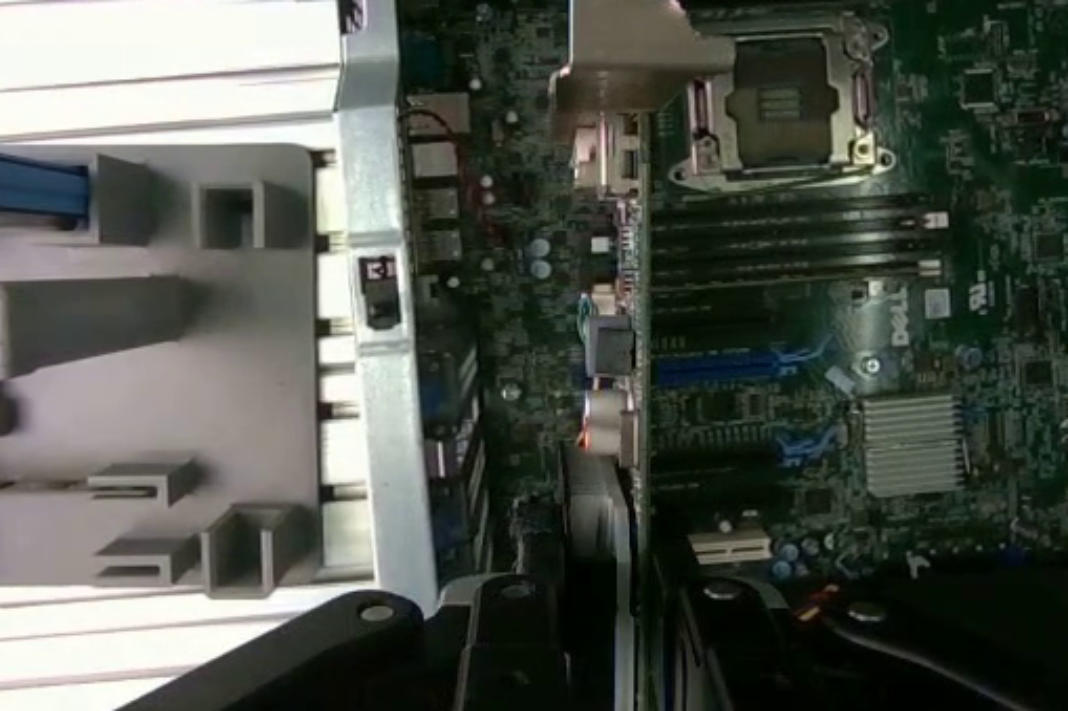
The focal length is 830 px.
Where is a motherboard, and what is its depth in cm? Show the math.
Location: (859, 338)
Opposite edges: (738, 4), (785, 579)
Apparent size = √((785 - 738)² + (579 - 4)²) = 577 px
True size ≈ 26.0 cm
Depth = focal length · true size / apparent size = 830 · 26.0 / 577 = 37.4 cm
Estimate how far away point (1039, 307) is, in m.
0.377
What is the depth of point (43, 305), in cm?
26.4
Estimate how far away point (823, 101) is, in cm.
36.8
